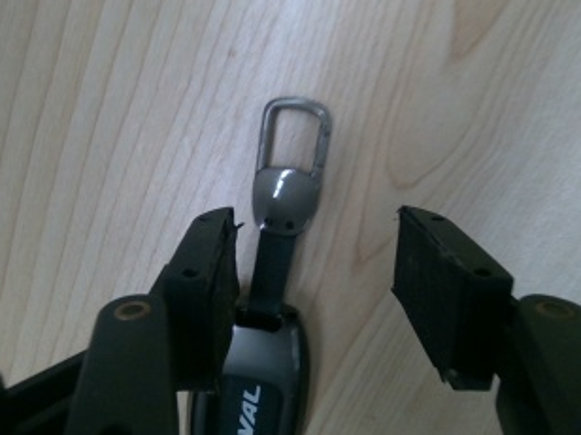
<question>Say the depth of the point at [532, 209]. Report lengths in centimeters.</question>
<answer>13.2 centimeters.</answer>
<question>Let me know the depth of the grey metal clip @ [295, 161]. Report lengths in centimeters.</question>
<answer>13.4 centimeters.</answer>
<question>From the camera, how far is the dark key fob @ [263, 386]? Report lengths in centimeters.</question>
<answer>14.0 centimeters.</answer>
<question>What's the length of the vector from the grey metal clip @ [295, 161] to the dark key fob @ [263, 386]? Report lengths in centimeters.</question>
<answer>7.8 centimeters.</answer>
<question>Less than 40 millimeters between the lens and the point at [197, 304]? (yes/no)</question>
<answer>No.</answer>
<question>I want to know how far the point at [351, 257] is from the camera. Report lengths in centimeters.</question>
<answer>14.0 centimeters.</answer>
